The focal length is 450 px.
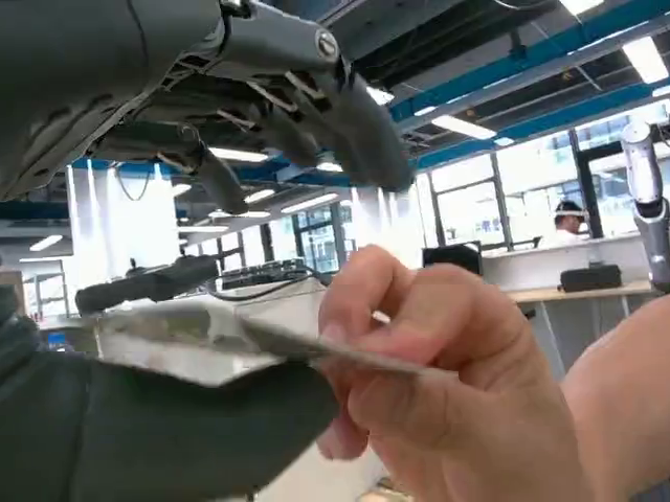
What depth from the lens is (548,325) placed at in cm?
224.9

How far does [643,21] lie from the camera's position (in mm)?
3421

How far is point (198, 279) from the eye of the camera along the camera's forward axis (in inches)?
24.48

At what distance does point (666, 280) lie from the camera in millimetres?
1479

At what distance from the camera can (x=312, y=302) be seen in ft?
1.58

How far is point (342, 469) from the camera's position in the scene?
1.548 feet

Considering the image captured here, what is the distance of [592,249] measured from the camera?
226.6 centimetres
